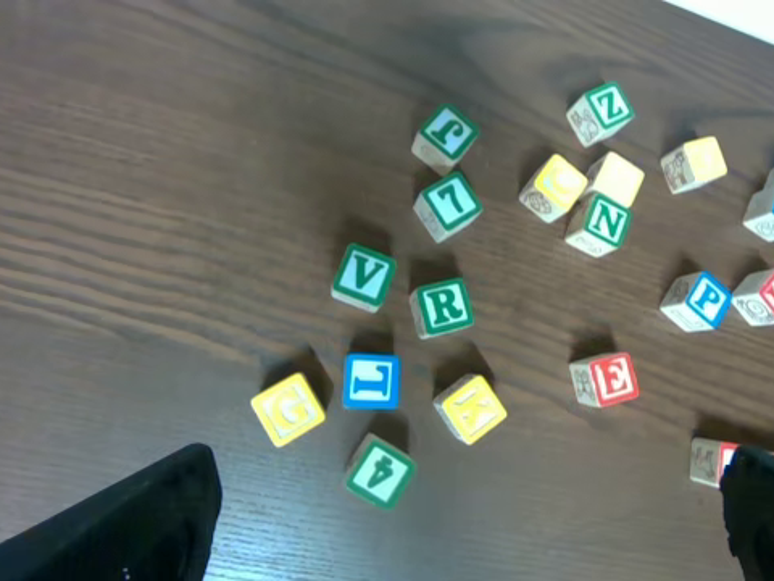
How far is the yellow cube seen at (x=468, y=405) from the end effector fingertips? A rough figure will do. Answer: 8 in
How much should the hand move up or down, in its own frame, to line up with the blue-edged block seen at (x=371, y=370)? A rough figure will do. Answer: down by 4 in
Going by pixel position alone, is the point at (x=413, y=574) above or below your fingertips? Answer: below
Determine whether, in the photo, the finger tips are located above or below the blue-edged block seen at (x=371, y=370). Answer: below
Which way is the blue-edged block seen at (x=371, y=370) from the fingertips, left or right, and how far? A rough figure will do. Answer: left by 2 in
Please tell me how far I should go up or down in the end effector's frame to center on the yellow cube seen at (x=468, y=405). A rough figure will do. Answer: down by 5 in
